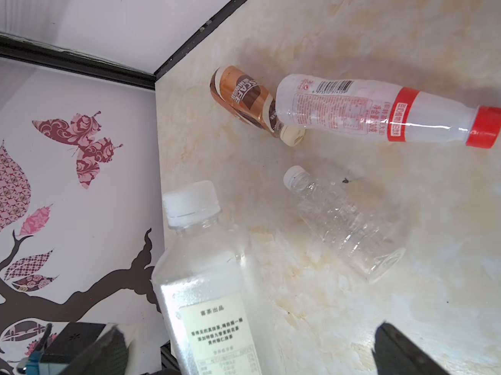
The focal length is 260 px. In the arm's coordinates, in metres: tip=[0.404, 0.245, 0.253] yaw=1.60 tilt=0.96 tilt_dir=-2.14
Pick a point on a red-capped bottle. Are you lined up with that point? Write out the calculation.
Red-capped bottle: pixel (389, 112)
Going straight down, the gripper lands at: (431, 248)
Offset right in the picture ~ -0.017 m
Offset up in the picture ~ 0.119 m
Picture right, in the arm's axes = (cos(yaw), sin(yaw)) = (cos(1.60), sin(1.60)) = (-0.029, 1.000)
Picture up, in the arm's axes = (-sin(yaw), cos(yaw)) = (-1.000, -0.029)
Move = offset right * picture right + offset up * picture up = -0.017 * (-0.029, 1.000) + 0.119 * (-1.000, -0.029) = (-0.119, -0.020) m
New position = tip + move = (0.404, 0.245) + (-0.119, -0.020) = (0.285, 0.225) m
Length of the move = sqrt((-0.119)**2 + (-0.020)**2) = 0.121 m
Lined up (within 0.02 m)? 0.121 >= 0.02, so no
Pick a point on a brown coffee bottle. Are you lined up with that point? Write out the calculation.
Brown coffee bottle: pixel (242, 98)
Going straight down, the gripper lands at: (431, 248)
Offset right in the picture ~ -0.202 m
Offset up in the picture ~ 0.178 m
Picture right, in the arm's axes = (cos(yaw), sin(yaw)) = (cos(1.60), sin(1.60)) = (-0.029, 1.000)
Picture up, in the arm's axes = (-sin(yaw), cos(yaw)) = (-1.000, -0.029)
Move = offset right * picture right + offset up * picture up = -0.202 * (-0.029, 1.000) + 0.178 * (-1.000, -0.029) = (-0.172, -0.207) m
New position = tip + move = (0.404, 0.245) + (-0.172, -0.207) = (0.232, 0.038) m
Length of the move = sqrt((-0.172)**2 + (-0.207)**2) = 0.269 m
Lined up (within 0.02 m)? 0.269 >= 0.02, so no
